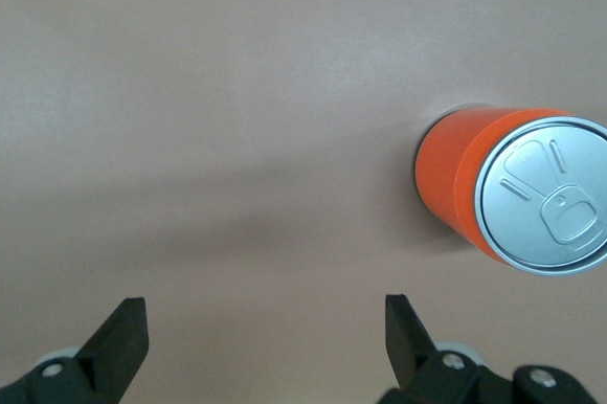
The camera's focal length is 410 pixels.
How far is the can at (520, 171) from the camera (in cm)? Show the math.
Physical size ≈ 16.7 cm
Endpoints: (518, 268), (522, 109)
Apparent size = √((522 − 518)² + (268 − 109)²) = 159 px
Distance = focal length × physical size / apparent size = 410 × 16.7 / 159 = 43.1 cm
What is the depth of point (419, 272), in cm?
63.8
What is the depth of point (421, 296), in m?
0.64
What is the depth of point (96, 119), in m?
0.63
